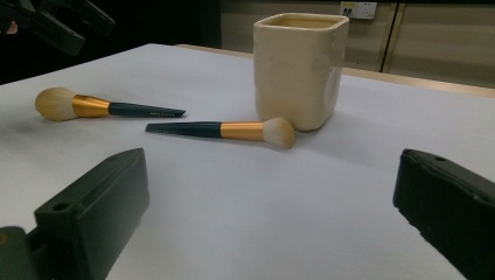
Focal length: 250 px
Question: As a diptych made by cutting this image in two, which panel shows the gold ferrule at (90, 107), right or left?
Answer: Left.

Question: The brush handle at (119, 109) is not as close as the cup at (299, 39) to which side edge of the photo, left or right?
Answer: Right.

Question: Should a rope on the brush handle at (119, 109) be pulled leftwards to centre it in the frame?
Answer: No.

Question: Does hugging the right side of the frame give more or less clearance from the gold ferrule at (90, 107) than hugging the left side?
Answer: More.

